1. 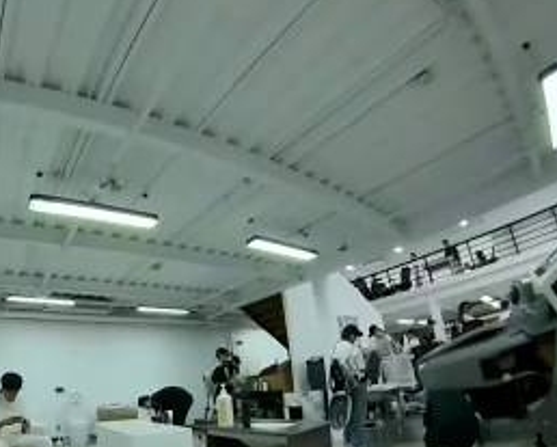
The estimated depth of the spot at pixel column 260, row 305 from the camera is 5.24 m.
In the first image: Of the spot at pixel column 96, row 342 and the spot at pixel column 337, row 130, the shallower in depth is the spot at pixel column 337, row 130.
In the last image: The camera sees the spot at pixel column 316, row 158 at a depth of 3.39 m.
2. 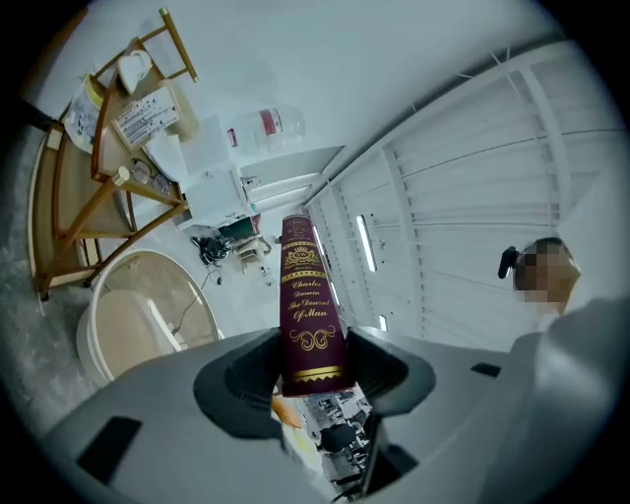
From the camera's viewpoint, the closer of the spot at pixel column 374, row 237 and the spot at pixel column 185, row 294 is the spot at pixel column 185, row 294.
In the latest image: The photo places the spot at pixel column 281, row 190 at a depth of 3.72 m.
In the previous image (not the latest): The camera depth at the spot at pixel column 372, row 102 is 2.84 m.
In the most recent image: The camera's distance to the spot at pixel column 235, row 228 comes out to 2.61 m.
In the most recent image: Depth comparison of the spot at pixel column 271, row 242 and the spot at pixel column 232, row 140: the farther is the spot at pixel column 271, row 242.
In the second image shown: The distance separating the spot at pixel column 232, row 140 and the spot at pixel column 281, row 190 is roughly 3.24 m.
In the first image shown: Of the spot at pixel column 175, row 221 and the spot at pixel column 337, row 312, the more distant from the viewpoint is the spot at pixel column 337, row 312.
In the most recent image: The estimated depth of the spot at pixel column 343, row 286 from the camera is 6.16 m.
